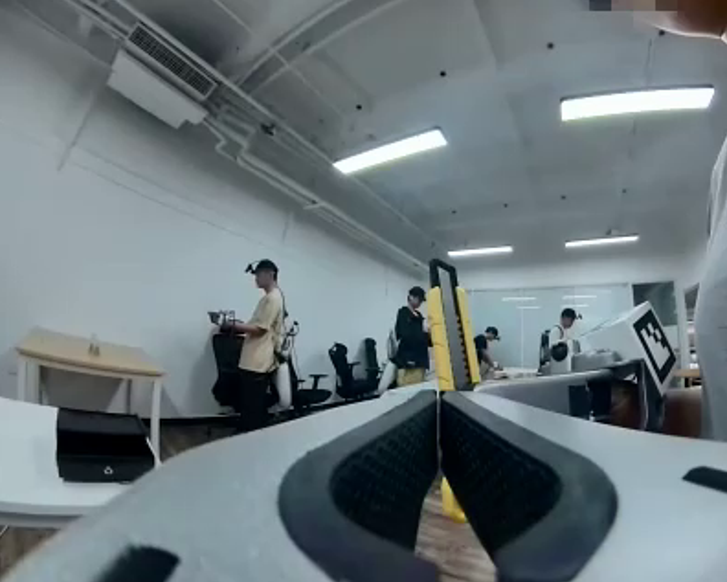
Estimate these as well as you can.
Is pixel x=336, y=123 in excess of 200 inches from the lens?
No.

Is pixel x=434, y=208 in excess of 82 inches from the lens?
Yes.

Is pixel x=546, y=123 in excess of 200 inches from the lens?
No.

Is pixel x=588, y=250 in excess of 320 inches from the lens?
No.

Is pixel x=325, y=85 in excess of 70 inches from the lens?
Yes.

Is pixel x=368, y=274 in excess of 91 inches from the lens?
Yes.

